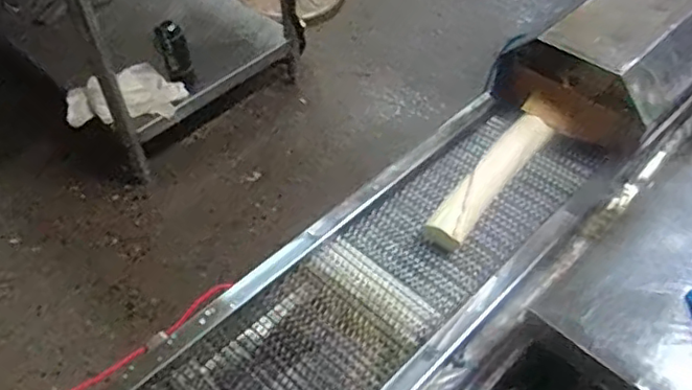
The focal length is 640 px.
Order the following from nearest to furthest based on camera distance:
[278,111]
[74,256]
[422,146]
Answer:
[422,146], [74,256], [278,111]

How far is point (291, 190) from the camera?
5.976 feet

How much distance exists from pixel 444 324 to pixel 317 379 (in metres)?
0.14

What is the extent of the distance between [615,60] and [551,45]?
76 millimetres

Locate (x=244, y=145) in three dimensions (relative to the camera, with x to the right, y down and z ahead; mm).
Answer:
(-297, -143, 1855)

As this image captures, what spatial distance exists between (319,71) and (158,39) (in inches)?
19.17

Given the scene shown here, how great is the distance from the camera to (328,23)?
7.480 ft

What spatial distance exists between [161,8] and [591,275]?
1.75 metres

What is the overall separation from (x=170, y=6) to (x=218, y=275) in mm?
922

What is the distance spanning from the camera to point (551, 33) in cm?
78.0

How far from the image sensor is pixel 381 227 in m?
0.75

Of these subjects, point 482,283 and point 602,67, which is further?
point 602,67

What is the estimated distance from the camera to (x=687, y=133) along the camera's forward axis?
107.2 centimetres

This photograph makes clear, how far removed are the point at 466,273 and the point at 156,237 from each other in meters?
1.21

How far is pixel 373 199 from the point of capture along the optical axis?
2.543ft

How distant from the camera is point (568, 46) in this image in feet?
2.52

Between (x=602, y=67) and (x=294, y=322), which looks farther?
(x=602, y=67)

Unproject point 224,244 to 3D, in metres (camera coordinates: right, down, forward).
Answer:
(-0.333, 0.134, 1.737)

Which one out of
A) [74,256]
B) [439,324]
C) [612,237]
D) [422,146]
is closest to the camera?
[439,324]

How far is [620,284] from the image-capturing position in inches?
26.79

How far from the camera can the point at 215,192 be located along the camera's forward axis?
1812 mm

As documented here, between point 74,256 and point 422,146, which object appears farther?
point 74,256

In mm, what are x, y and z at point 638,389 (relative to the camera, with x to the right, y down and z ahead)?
(283, 188, 616)
